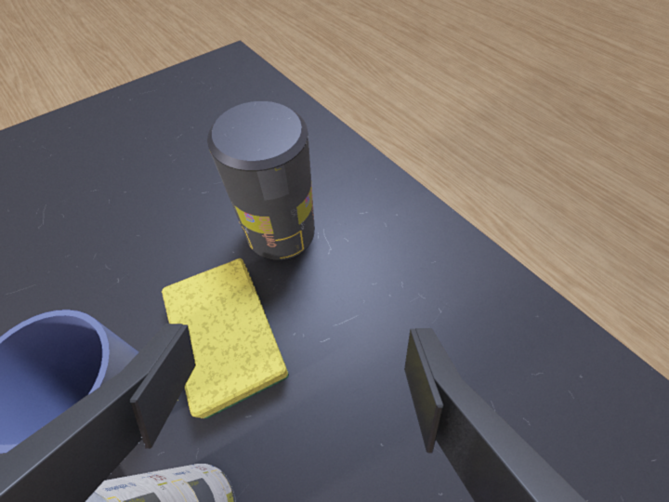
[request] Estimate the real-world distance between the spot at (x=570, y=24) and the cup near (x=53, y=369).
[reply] Roughly 2.898 meters in a straight line.
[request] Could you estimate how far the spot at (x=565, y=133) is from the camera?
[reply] I'd say 1.505 meters.
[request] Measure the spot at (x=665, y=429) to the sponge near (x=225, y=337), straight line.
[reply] Best guess: 0.327 meters.
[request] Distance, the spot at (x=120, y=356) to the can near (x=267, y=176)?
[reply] My estimate is 0.131 meters.
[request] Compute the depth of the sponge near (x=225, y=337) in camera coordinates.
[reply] Its depth is about 0.236 meters.
